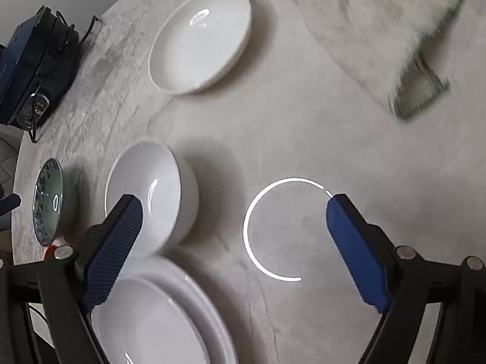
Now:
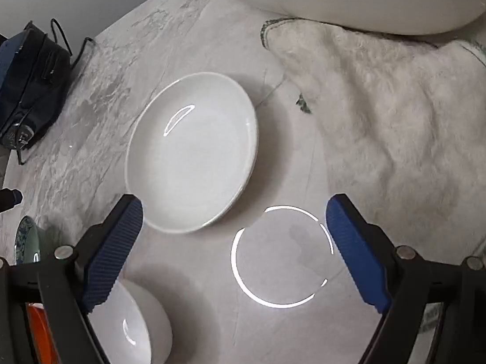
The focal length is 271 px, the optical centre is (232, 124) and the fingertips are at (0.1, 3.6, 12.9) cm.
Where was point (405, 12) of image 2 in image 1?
out of view
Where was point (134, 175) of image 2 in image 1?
[156, 73]
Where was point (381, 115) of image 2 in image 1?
out of view
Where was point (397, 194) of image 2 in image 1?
[354, 13]
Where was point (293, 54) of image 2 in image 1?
out of view
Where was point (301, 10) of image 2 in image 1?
out of view
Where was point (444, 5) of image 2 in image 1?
out of view
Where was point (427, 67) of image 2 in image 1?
out of view
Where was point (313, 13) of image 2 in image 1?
out of view
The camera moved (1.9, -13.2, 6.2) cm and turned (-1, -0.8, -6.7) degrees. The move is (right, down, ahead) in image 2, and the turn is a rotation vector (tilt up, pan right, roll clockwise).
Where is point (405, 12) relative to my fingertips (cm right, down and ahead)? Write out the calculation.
Same point in image 1: out of view, so can't triangulate
Depth ~ 13.3 cm
Right of the camera ~ 10.8 cm
Down from the camera ~ -7.0 cm
Offset = (right, down, depth) - fingertips = (10.8, -7.0, 13.3) - (0.1, 3.6, 12.9) = (10.7, -10.6, 0.4) cm
Would closing now pinch that exact spot? no
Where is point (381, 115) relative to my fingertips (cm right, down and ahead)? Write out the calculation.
Same point in image 1: out of view, so can't triangulate
Depth ~ 15.7 cm
Right of the camera ~ 9.7 cm
Down from the camera ~ -0.6 cm
Offset = (right, down, depth) - fingertips = (9.7, -0.6, 15.7) - (0.1, 3.6, 12.9) = (9.6, -4.2, 2.8) cm
Would closing now pinch that exact spot? no
